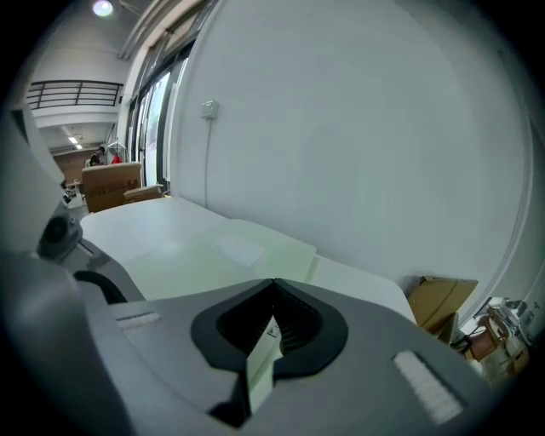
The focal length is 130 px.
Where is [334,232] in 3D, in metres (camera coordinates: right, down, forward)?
(0.218, 0.062, 0.440)

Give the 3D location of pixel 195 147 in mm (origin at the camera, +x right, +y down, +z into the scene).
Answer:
(-435, -378, 600)

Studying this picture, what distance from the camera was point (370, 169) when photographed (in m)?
0.34

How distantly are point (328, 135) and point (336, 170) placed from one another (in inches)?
4.74

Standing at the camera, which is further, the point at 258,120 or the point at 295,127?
the point at 258,120

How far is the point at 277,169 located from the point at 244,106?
31.9 cm

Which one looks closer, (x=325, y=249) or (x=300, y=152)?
(x=300, y=152)

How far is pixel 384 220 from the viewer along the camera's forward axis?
0.36m

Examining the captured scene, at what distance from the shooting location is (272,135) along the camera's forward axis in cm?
43.7

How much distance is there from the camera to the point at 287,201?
483 millimetres

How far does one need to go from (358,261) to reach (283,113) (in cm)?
62.1

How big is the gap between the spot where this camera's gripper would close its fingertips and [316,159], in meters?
0.41

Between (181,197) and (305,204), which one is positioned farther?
(181,197)

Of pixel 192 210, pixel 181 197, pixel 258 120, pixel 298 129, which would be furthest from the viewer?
pixel 181 197

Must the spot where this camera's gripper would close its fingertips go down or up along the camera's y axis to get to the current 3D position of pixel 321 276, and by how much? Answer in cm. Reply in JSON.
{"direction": "down", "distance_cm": 10.5}

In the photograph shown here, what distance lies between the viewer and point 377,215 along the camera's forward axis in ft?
1.21

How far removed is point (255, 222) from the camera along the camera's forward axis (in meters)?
0.57

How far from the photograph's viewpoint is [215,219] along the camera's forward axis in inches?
20.97

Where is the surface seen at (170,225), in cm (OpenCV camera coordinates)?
(-40.8, 3.7, 42.9)

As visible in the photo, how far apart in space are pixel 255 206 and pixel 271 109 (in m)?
0.40

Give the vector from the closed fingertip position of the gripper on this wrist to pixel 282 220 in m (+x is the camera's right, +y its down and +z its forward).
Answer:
(0.040, -0.036, 0.403)

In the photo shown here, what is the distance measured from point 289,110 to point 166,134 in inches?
68.61

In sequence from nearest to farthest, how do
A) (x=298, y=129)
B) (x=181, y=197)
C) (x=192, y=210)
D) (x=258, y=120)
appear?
1. (x=298, y=129)
2. (x=258, y=120)
3. (x=192, y=210)
4. (x=181, y=197)

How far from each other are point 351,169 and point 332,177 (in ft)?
0.22

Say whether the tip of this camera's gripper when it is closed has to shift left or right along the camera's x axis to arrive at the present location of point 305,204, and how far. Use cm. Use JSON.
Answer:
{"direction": "right", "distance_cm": 12.0}

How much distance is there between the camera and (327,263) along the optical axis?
0.35 m

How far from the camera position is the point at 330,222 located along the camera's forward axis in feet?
1.44
